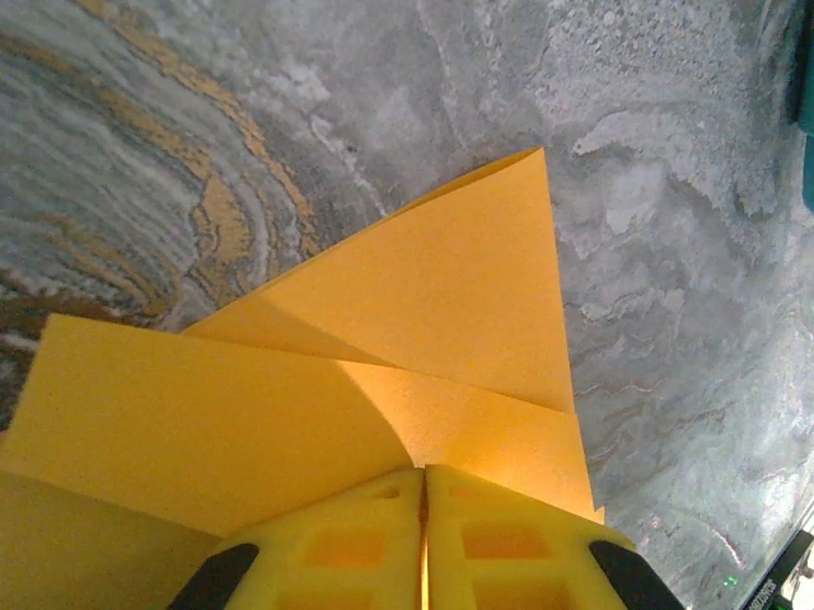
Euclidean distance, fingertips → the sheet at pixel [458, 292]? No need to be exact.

0.04m

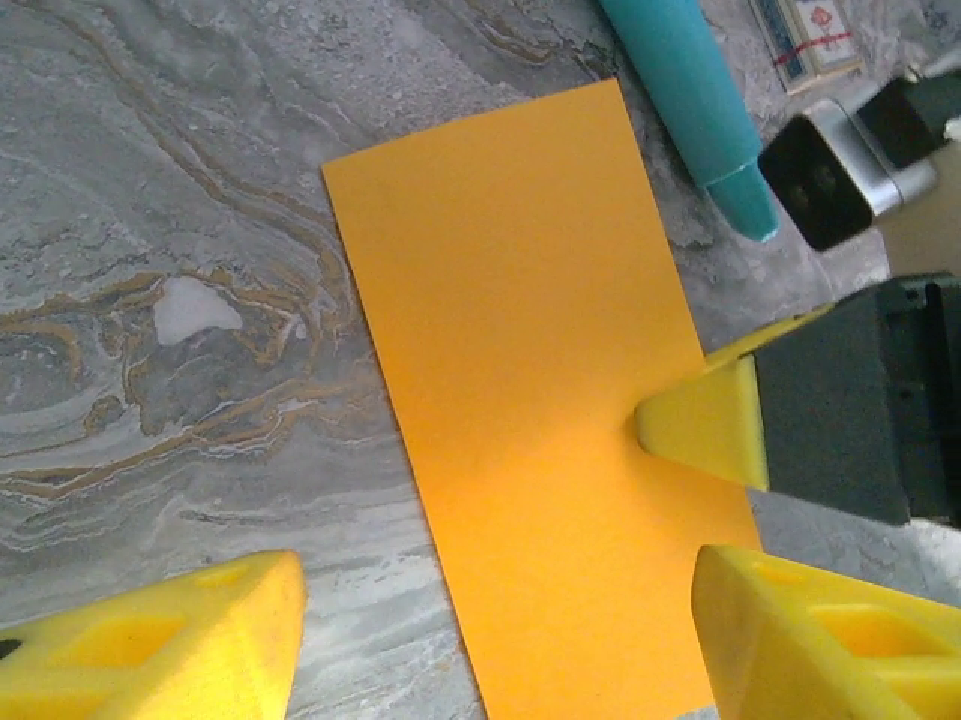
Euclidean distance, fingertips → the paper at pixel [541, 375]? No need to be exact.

0.10m

